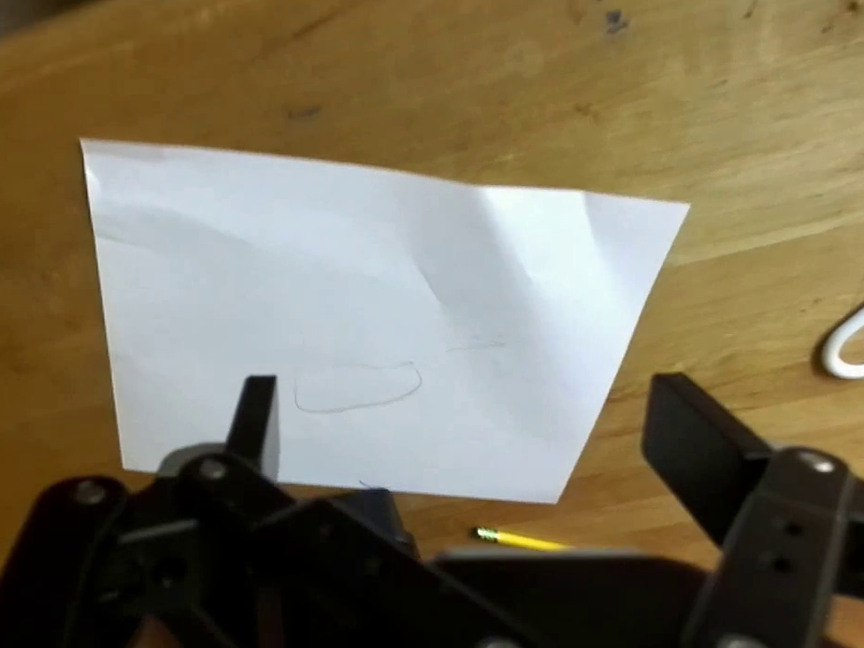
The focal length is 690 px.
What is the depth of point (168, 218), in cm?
32.9
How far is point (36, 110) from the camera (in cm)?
30.0
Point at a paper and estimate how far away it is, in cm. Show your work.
Location: (431, 298)
Opposite edges: (103, 304), (626, 345)
Size in the image = sqrt((626 - 103)^2 + (345 - 304)^2) = 525 px
Real size ≈ 27.7 cm
Depth = focal length * real size / size in the image = 690 * 27.7 / 525 = 36.4 cm
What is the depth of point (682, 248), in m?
0.329
